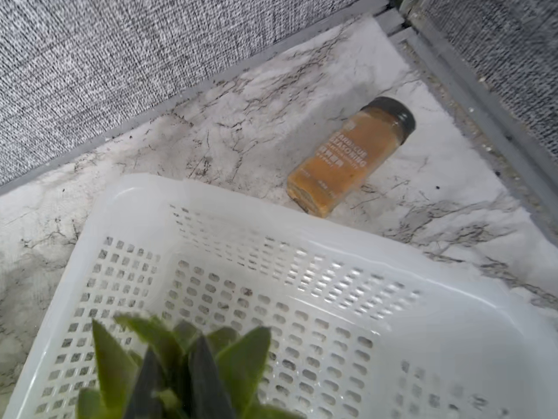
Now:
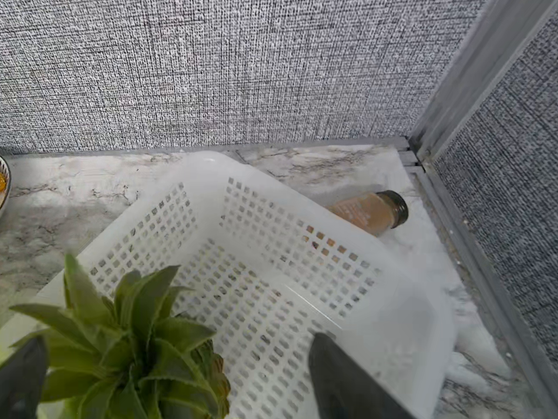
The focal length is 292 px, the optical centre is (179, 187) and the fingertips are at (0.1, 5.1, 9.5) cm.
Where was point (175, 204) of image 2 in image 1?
[118, 253]
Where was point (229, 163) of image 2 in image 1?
[160, 186]
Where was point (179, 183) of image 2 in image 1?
[107, 235]
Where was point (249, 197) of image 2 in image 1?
[205, 220]
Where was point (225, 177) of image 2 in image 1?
[164, 204]
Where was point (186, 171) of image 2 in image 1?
[112, 209]
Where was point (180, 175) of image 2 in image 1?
[107, 218]
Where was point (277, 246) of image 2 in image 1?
[264, 261]
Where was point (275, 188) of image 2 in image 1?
[230, 201]
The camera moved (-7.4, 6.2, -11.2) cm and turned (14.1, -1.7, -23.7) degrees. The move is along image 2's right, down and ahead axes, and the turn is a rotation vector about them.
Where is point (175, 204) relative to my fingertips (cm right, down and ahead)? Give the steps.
Same point in image 1: (118, 253)
Lens distortion: small
Without the rotation = (118, 253) rotated by (-14.1, 1.7, 23.7) degrees = (84, 300)
Disparity in y = 300 - 204 = 96 px
Pixels from centre = 300 - 187 = 113 px
Depth = (focal length * move down - pixels from centre * move ahead) / disparity = (292 * 6.2 - 113 * (-11.2)) / 96 = (1810.4 - (-1265.6)) / 96 = 3076 / 96 = 32.0 cm
Right of the camera = (x - centre x) * depth / focal length = (175 - 179) * 32.0 / 292 = -0.4 cm
Down from the camera = (y - centre y) * depth / focal length = (204 - 187) * 32.0 / 292 = 1.9 cm
From the fingertips = (right, down, depth) - fingertips = (-0.4, 1.9, 32.0) - (0.1, 5.1, 9.5) = (-0.5, -3.2, 22.5) cm
Between the fingers? no
